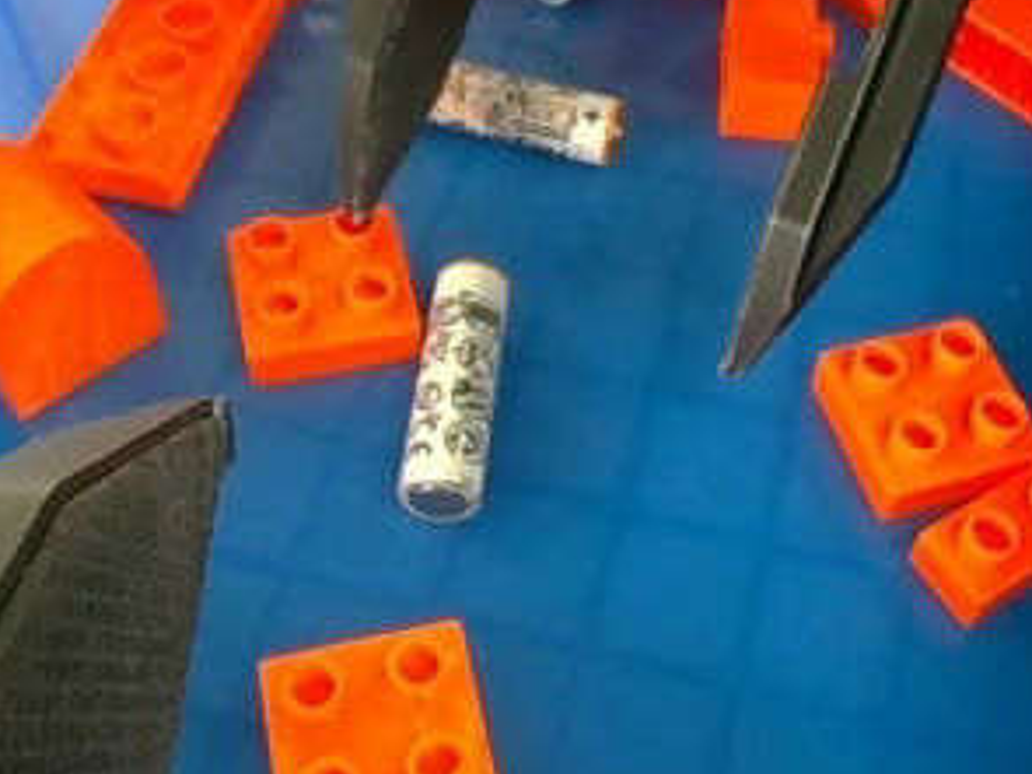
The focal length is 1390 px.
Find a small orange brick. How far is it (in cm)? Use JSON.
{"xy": [320, 288], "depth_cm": 24.5}
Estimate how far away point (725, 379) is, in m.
0.244
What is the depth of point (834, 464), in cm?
23.5
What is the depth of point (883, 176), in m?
0.207
